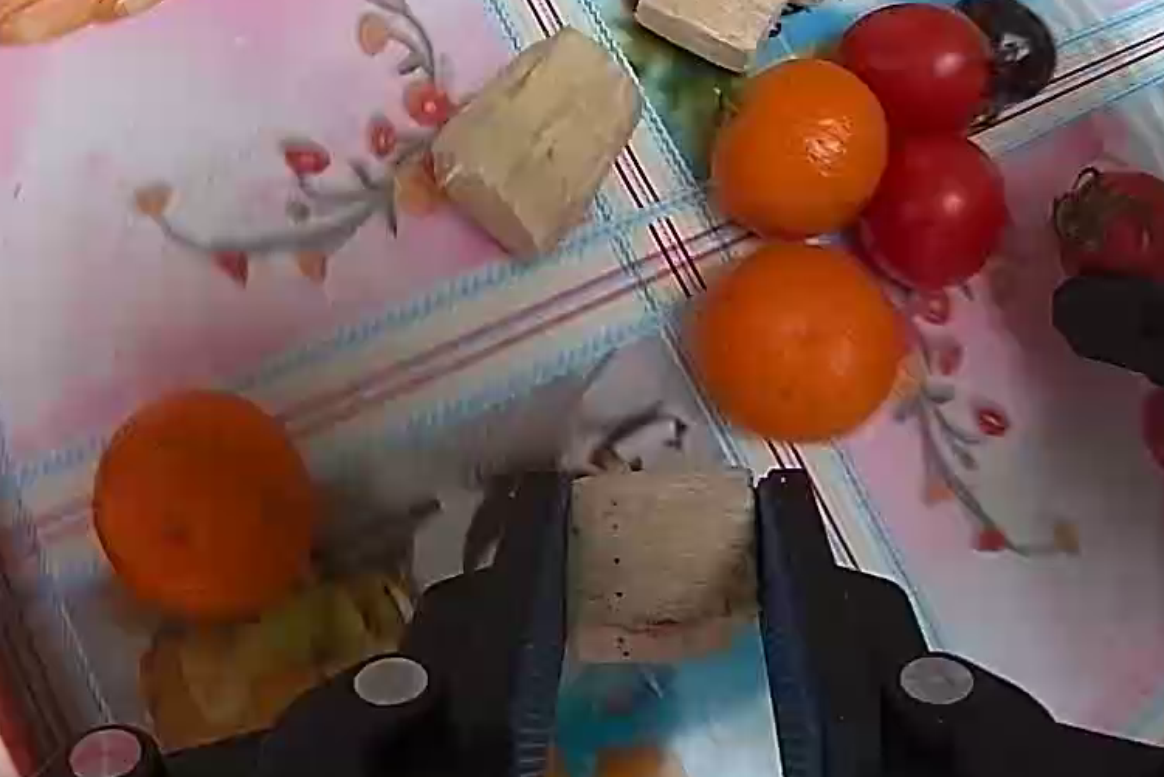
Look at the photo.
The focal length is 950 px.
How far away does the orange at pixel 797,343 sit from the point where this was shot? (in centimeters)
Looks like 15.6 cm.
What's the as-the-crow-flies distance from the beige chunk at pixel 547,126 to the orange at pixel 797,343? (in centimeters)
Somewhere around 5.6 cm.
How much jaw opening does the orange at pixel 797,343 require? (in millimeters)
Best guess: 35 mm.
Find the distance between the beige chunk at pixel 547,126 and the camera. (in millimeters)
About 161 mm.
